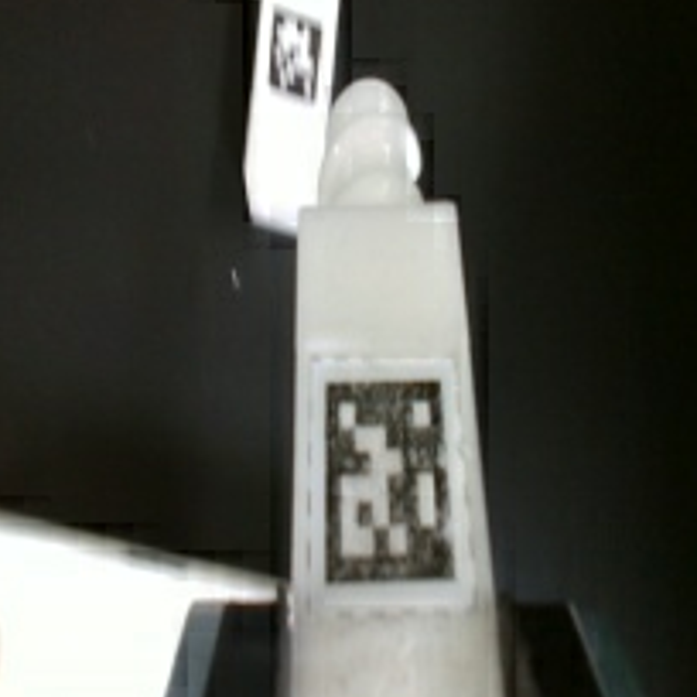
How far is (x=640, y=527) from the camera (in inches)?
9.29

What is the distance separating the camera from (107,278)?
0.222 m

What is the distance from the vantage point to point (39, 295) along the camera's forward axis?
218mm

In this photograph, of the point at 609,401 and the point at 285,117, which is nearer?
the point at 285,117

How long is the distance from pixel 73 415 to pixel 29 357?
22 mm

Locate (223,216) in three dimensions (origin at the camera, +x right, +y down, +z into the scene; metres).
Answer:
(-0.053, -0.031, 0.230)

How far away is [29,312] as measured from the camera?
0.217 meters

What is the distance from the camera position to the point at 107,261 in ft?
0.729

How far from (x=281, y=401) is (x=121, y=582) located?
72 mm

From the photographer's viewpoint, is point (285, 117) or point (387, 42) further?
point (387, 42)

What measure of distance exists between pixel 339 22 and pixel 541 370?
4.96 inches

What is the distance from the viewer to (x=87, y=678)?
0.204 m

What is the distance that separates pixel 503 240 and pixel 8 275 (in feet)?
0.679

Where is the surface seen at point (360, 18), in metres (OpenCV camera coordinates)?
(0.005, -0.084, 0.246)

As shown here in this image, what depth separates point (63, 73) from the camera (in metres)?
0.228

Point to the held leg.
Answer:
(387, 370)

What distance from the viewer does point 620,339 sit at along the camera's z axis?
9.61 inches
